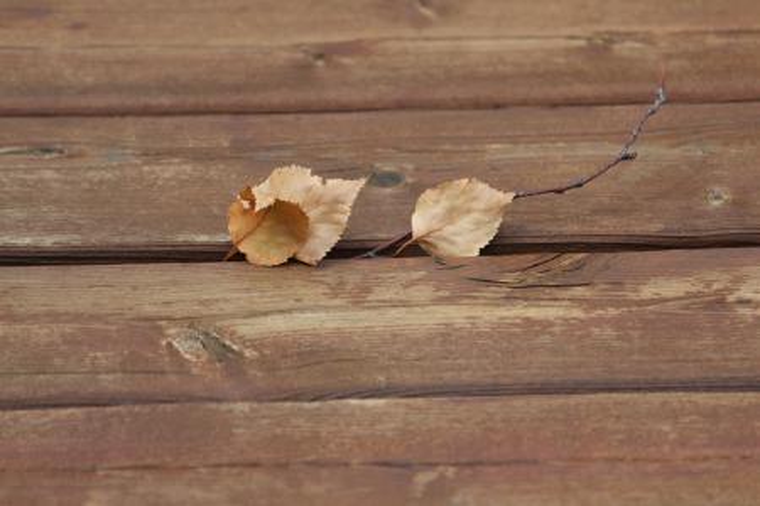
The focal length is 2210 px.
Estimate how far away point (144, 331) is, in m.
0.792
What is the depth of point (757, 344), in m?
0.787
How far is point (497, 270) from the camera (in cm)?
82.7
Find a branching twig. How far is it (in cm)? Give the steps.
Location: (578, 183)
Edge pixels: (355, 257), (666, 102)
Size in the image = √((666 - 355)² + (257 - 102)²) = 347 px
Real size ≈ 14.2 cm
Depth = focal length · real size / size in the image = 2210 · 14.2 / 347 = 90.4 cm
